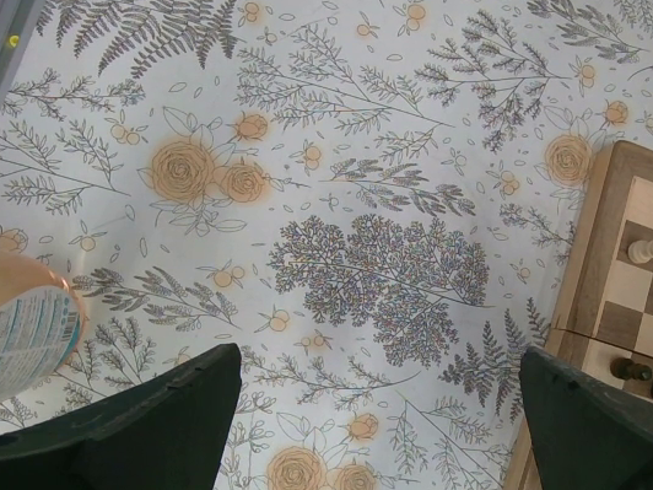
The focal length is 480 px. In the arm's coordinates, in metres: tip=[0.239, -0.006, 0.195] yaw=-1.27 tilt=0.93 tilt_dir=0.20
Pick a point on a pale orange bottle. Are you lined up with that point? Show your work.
Pale orange bottle: at (36, 316)
Going straight down, the gripper lands at: (341, 335)
Offset right in the picture ≈ -0.165 m
Offset up in the picture ≈ 0.009 m
Picture right, in the arm's axes = (cos(yaw), sin(yaw)) = (cos(-1.27), sin(-1.27)) = (0.296, -0.955)
Picture up, in the arm's axes = (-sin(yaw), cos(yaw)) = (0.955, 0.296)
Move = offset right × picture right + offset up × picture up = -0.165 × (0.296, -0.955) + 0.009 × (0.955, 0.296) = (-0.040, 0.160) m
New position = tip + move = (0.239, -0.006) + (-0.040, 0.160) = (0.199, 0.154) m
Length of the move = √((-0.040)² + 0.160²) = 0.165 m
Lined up (within 0.02 m)? 0.165 ≥ 0.02, so no
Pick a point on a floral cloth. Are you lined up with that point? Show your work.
Floral cloth: at (334, 183)
Going straight down, the gripper lands at: (341, 335)
Offset right in the picture ≈ -0.007 m
Offset up in the picture ≈ 0.105 m
Picture right, in the arm's axes = (cos(yaw), sin(yaw)) = (cos(-1.27), sin(-1.27)) = (0.296, -0.955)
Picture up, in the arm's axes = (-sin(yaw), cos(yaw)) = (0.955, 0.296)
Move = offset right × picture right + offset up × picture up = -0.007 × (0.296, -0.955) + 0.105 × (0.955, 0.296) = (0.098, 0.038) m
New position = tip + move = (0.239, -0.006) + (0.098, 0.038) = (0.337, 0.032) m
Length of the move = √(0.098² + 0.038²) = 0.105 m
Lined up (within 0.02 m)? 0.105 ≥ 0.02, so no
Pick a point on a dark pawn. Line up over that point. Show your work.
Dark pawn: at (625, 369)
Going straight down, the gripper lands at: (341, 335)
Offset right in the picture ≈ 0.192 m
Offset up in the picture ≈ -0.021 m
Picture right, in the arm's axes = (cos(yaw), sin(yaw)) = (cos(-1.27), sin(-1.27)) = (0.296, -0.955)
Picture up, in the arm's axes = (-sin(yaw), cos(yaw)) = (0.955, 0.296)
Move = offset right × picture right + offset up × picture up = 0.192 × (0.296, -0.955) + (-0.021) × (0.955, 0.296) = (0.037, -0.190) m
New position = tip + move = (0.239, -0.006) + (0.037, -0.190) = (0.276, -0.196) m
Length of the move = √(0.037² + (-0.190)²) = 0.194 m
Lined up to begin with (within 0.02 m)? 0.194 ≥ 0.02, so no
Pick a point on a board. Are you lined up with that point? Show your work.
Board: at (615, 303)
Going straight down, the gripper lands at: (341, 335)
Offset right in the picture ≈ 0.190 m
Offset up in the picture ≈ 0.024 m
Picture right, in the arm's axes = (cos(yaw), sin(yaw)) = (cos(-1.27), sin(-1.27)) = (0.296, -0.955)
Picture up, in the arm's axes = (-sin(yaw), cos(yaw)) = (0.955, 0.296)
Move = offset right × picture right + offset up × picture up = 0.190 × (0.296, -0.955) + 0.024 × (0.955, 0.296) = (0.079, -0.174) m
New position = tip + move = (0.239, -0.006) + (0.079, -0.174) = (0.318, -0.180) m
Length of the move = √(0.079² + (-0.174)²) = 0.191 m
Lined up (within 0.02 m)? 0.191 ≥ 0.02, so no
